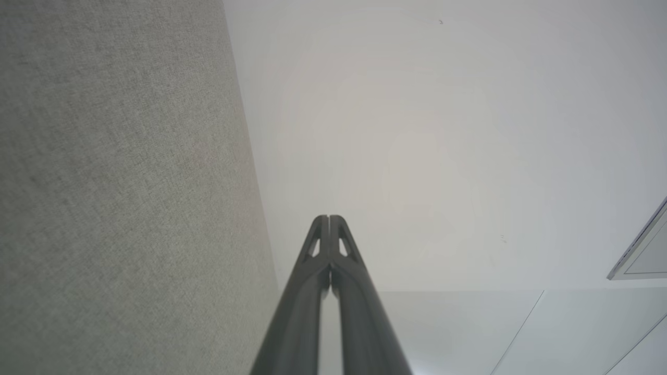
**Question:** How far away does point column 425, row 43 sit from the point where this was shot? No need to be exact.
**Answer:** approximately 463 mm

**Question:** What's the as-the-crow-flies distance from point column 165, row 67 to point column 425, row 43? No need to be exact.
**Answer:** approximately 433 mm

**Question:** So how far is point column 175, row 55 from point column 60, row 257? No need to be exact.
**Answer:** approximately 172 mm

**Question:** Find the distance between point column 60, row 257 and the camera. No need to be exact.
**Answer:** approximately 120 mm

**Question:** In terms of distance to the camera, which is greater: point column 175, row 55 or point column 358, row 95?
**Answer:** point column 358, row 95

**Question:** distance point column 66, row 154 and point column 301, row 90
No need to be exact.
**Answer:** approximately 453 mm

